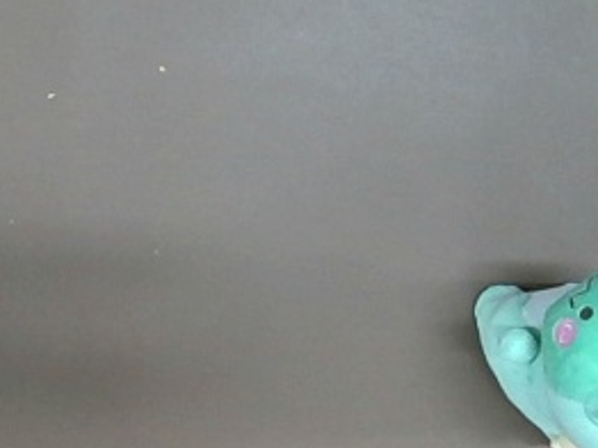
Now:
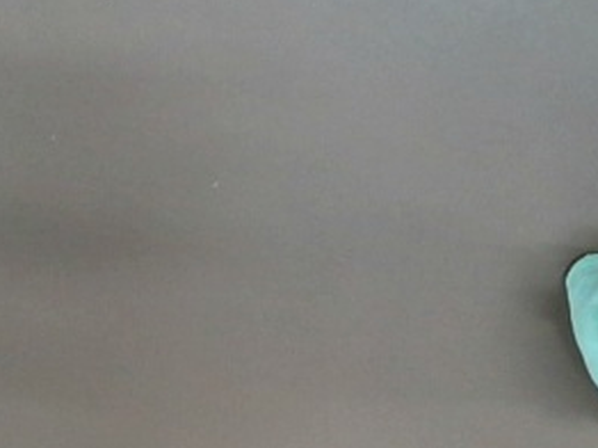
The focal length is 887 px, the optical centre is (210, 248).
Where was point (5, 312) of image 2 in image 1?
out of view
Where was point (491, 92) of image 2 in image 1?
[385, 151]
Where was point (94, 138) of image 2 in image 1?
[47, 219]
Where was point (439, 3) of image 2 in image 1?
[330, 80]
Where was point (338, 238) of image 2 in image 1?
[268, 291]
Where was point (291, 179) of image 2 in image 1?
[221, 241]
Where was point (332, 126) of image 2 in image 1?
[251, 192]
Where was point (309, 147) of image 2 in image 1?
[233, 212]
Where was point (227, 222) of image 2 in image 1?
[168, 285]
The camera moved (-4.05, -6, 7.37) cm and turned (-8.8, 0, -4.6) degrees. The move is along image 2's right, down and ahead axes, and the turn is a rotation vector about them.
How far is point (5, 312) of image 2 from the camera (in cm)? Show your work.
Match in image 1: out of view, so can't triangulate
Depth ≈ 61.2 cm
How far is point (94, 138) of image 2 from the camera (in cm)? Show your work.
Match in image 1: (47, 219)
Lens distortion: small
Corrected for the turn = (47, 219) rotated by (8.8, 0, 4.6) degrees = (52, 68)
Parallax in y = 68 − 138 = -70 px
Pixels from centre = 68 − 248 = -180 px
Depth = (focal length × move down − pixels from centre × move ahead) ÷ parallax = (887 × (-6) − (-180) × 7.37) ÷ (-70) = (-5322 − (-1326.6)) ÷ (-70) = -3995.4 ÷ (-70) = 57.1 cm
